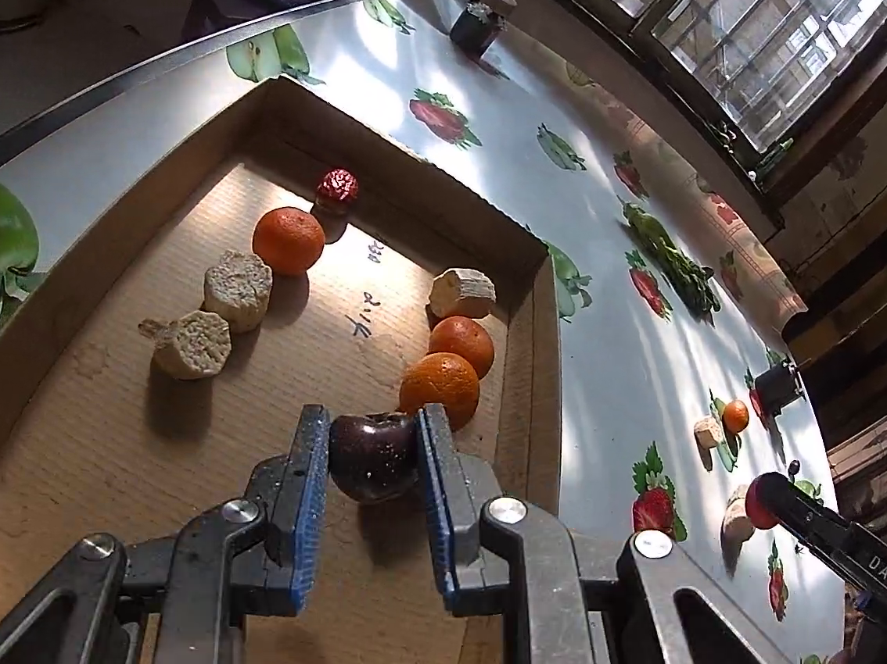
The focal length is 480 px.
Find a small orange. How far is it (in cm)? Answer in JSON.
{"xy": [286, 236], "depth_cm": 20.3}
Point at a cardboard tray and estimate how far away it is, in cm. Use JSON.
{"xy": [64, 437], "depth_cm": 13.6}
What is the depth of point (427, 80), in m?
0.450
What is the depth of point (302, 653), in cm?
13.1
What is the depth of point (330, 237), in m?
0.249
